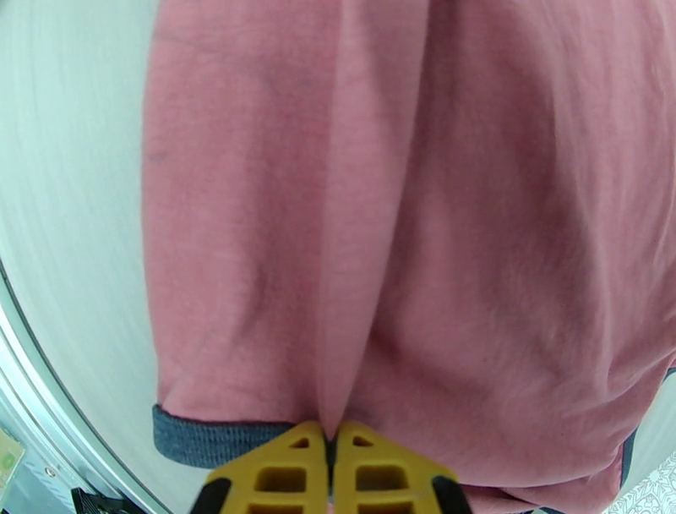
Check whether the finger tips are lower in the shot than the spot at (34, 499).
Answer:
no
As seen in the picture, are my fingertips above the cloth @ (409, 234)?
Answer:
no
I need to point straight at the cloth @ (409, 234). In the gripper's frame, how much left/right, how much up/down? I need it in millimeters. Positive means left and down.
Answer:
(-18, -46)
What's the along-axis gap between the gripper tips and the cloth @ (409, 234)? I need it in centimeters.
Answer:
3.4
